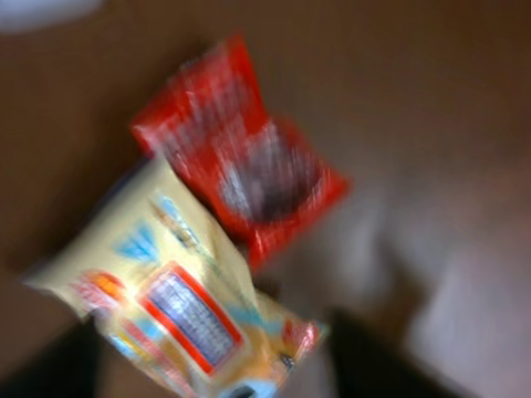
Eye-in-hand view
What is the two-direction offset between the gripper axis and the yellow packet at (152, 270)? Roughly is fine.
left by 0.05 metres / down by 0.10 metres
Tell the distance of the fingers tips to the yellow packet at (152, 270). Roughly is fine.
0.19 metres
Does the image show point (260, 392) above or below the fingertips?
below
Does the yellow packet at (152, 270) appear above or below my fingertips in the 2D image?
above
